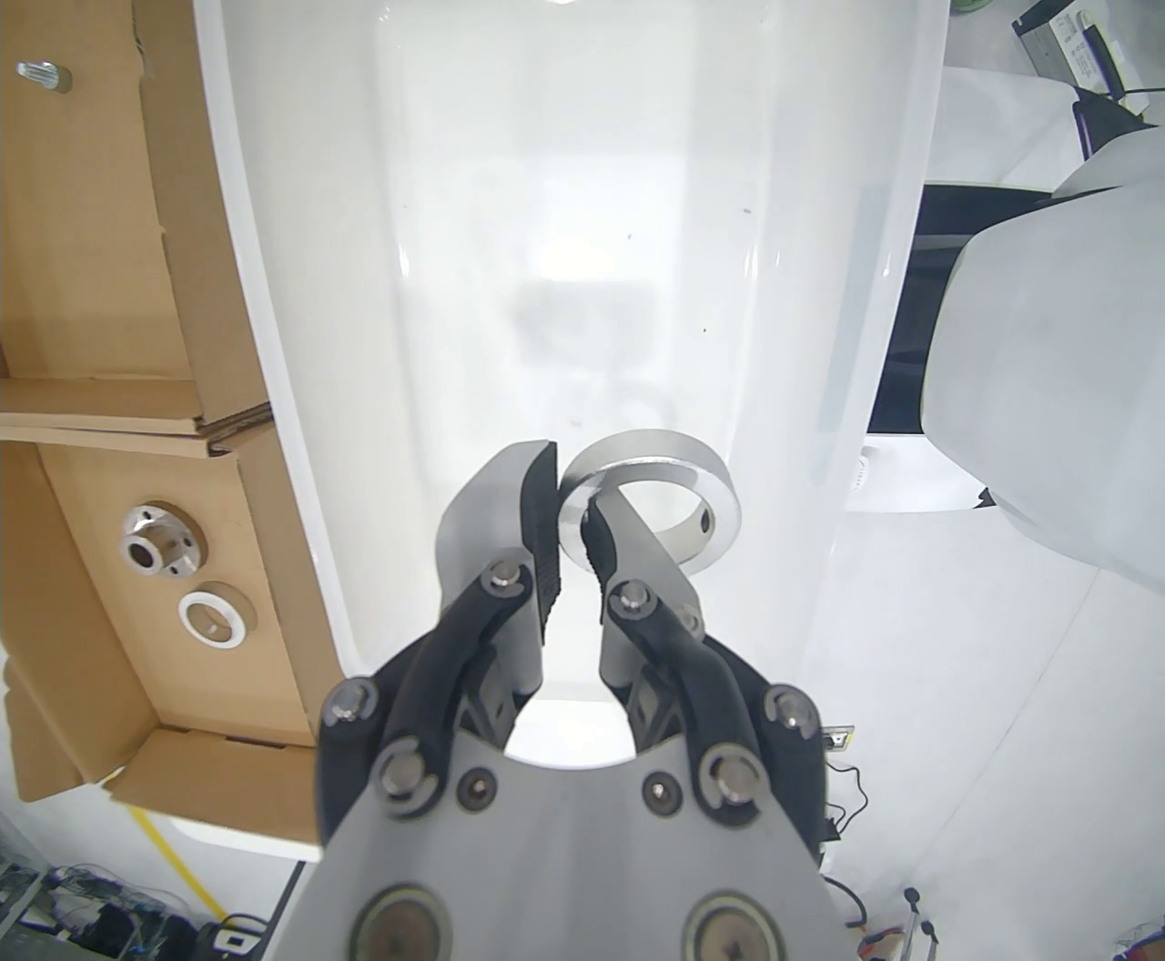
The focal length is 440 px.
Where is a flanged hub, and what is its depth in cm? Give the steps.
Position in the image: (162, 539)
Edge pixels: (159, 574), (168, 505)
Apparent size = sqrt((168 - 159)^2 + (574 - 505)^2) = 70 px
Real size: about 4.4 cm
Distance from the camera = focal length * real size / apparent size = 440 * 4.4 / 70 = 27.7 cm
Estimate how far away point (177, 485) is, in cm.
26.4
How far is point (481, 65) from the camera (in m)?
0.17
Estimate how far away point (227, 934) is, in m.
2.12
